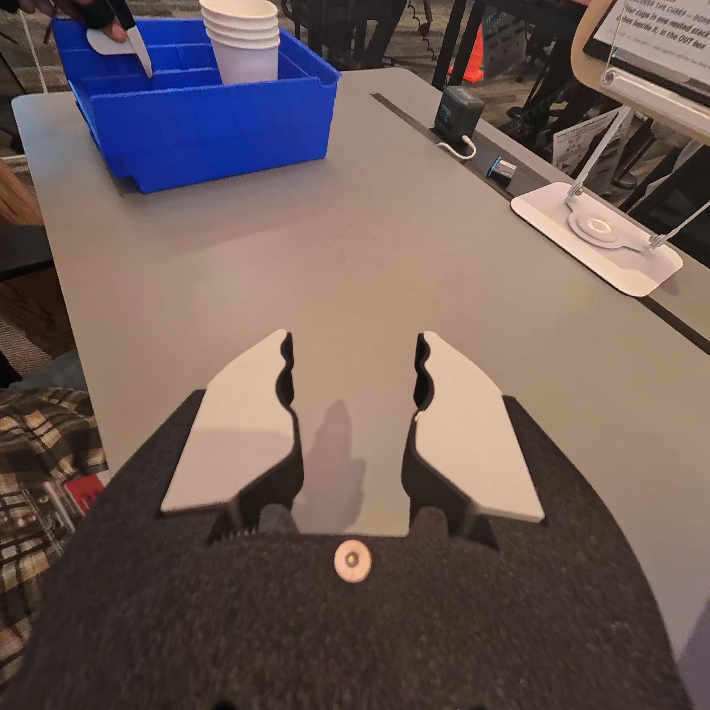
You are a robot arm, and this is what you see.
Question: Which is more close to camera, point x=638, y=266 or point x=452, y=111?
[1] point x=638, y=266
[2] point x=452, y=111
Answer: [1] point x=638, y=266

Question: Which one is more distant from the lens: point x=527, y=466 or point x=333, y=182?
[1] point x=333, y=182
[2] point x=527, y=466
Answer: [1] point x=333, y=182

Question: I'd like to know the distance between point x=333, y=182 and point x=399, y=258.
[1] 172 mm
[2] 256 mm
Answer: [1] 172 mm

